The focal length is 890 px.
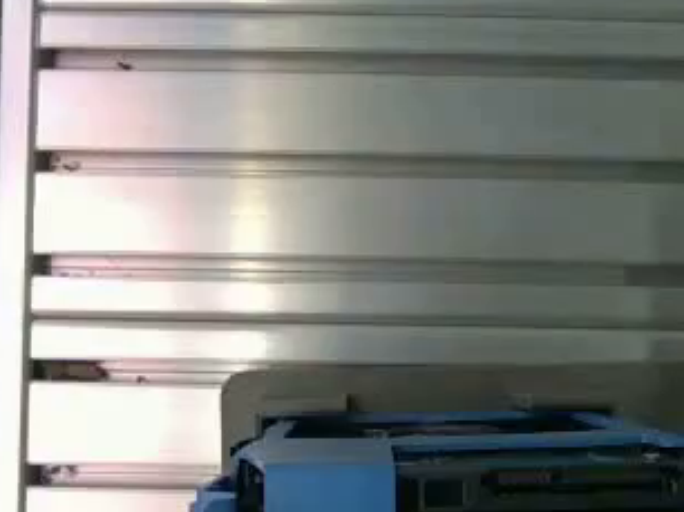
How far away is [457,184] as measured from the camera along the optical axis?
34.3 cm

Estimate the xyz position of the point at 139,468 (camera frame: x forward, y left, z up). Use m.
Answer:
(0.337, 0.077, -0.081)

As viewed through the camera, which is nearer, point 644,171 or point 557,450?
point 557,450

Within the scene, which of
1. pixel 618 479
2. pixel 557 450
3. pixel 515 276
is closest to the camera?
pixel 618 479

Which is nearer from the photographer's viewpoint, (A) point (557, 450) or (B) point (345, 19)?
(A) point (557, 450)

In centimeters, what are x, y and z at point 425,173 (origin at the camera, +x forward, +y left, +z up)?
(34.5, -3.3, 3.2)

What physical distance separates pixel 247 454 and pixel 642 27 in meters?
0.24

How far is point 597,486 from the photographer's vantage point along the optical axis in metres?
0.18

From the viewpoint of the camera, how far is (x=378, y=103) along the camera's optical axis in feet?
1.14

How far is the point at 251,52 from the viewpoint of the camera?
0.35m

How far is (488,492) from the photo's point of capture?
178 mm

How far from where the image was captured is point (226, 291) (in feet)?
1.12

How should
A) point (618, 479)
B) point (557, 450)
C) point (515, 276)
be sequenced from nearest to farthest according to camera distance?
point (618, 479) → point (557, 450) → point (515, 276)

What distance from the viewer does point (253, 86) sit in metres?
0.35

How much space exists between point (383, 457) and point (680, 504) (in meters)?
0.06

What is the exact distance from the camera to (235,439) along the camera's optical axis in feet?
1.08

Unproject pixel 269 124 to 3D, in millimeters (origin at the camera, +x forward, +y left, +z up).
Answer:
(348, 28, 51)

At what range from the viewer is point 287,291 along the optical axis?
34.1 cm

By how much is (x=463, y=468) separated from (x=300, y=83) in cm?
20.6

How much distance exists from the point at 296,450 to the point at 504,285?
164 mm

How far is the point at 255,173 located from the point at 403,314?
7.9cm

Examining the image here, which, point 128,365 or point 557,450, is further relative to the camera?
point 128,365
